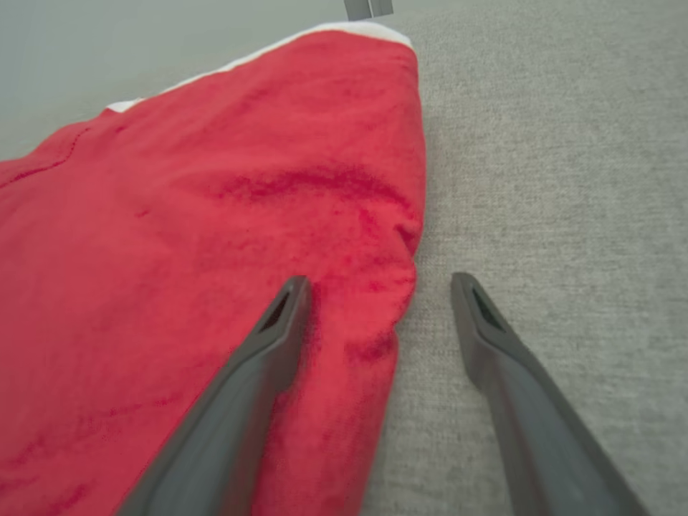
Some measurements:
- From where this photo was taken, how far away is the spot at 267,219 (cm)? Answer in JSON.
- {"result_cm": 11.4}
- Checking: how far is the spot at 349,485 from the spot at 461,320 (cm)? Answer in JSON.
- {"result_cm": 4.7}
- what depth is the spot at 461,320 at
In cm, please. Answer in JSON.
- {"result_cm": 9.0}
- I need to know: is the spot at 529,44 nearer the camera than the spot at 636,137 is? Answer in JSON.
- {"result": false}
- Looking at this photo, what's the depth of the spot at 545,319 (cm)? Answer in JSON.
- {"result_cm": 9.0}
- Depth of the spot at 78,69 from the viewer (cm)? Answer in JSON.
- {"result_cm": 75.6}
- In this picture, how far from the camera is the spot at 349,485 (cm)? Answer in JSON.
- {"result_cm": 7.7}
